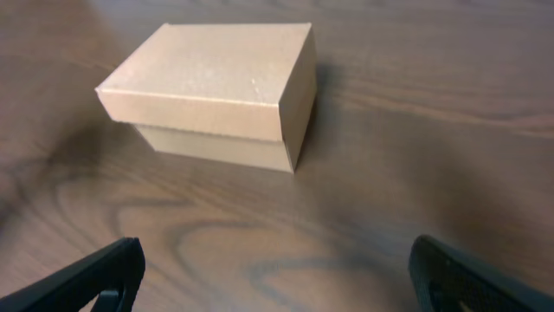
Check the distance from my fingertips to the box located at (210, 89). Reply in plain English. The fingertips are 18.8 centimeters from the box.
